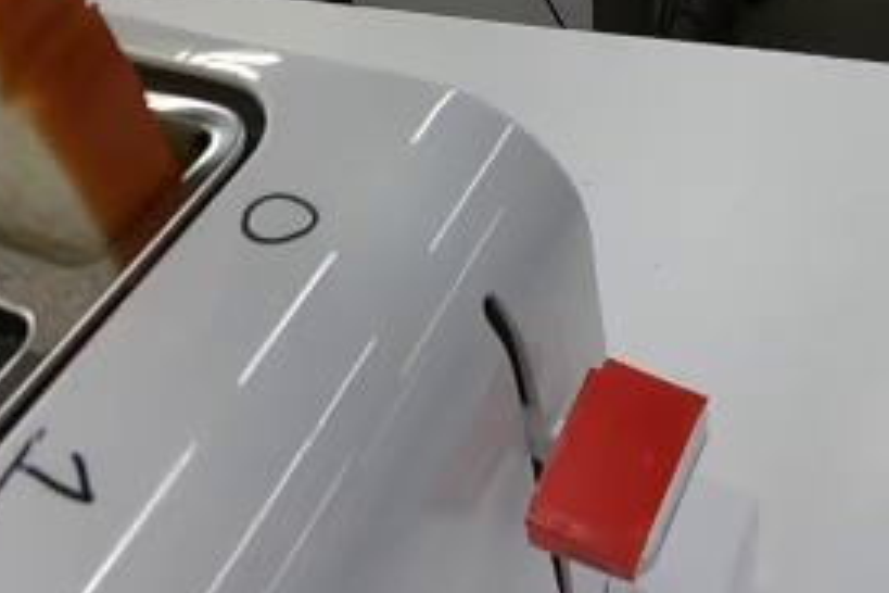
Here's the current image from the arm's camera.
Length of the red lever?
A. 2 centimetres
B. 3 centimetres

B. 3 centimetres

